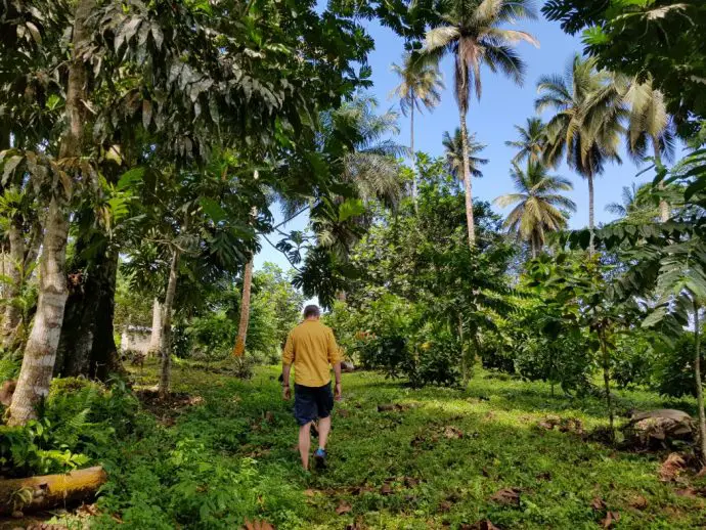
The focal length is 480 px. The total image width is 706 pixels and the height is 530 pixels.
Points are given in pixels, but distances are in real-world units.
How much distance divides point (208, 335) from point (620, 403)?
11.5 metres

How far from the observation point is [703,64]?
58.7 inches

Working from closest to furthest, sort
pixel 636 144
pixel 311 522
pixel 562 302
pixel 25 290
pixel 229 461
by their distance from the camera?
pixel 311 522
pixel 229 461
pixel 562 302
pixel 25 290
pixel 636 144

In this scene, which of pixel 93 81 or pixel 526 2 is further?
pixel 526 2

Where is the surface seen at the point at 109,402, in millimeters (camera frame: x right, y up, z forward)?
(-2665, -1510, 5273)

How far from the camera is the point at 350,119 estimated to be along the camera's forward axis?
483 centimetres

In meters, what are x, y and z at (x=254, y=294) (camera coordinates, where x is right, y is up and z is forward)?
(-4.20, -1.24, 20.45)

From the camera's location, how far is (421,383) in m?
11.0

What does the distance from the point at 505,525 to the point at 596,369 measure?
6.73 m

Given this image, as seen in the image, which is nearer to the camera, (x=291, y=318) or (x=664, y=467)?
(x=664, y=467)

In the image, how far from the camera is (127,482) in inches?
149

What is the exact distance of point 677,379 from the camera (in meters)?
7.28

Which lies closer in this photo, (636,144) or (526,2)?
(526,2)

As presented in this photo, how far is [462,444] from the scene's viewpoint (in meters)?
5.67

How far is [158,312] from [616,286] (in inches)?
634

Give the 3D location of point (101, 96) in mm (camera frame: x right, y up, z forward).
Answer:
(-3578, 2397, 6848)

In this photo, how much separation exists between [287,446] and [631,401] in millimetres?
6917

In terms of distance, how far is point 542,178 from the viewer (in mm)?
38219

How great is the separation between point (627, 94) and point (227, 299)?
73.6ft

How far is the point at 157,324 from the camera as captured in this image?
57.9 ft

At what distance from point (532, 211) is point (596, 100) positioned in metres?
10.4

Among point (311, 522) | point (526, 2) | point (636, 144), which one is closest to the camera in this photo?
point (311, 522)

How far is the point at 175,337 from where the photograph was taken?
15.3 m
